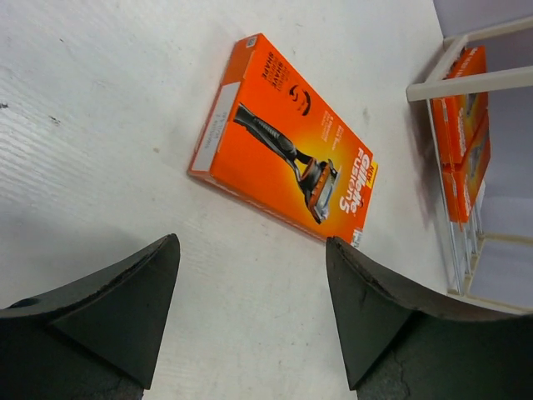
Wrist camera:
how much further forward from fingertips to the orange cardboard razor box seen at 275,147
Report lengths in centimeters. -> About 8.9 centimeters.
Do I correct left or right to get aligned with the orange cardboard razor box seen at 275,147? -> Right, as far as I can tell.
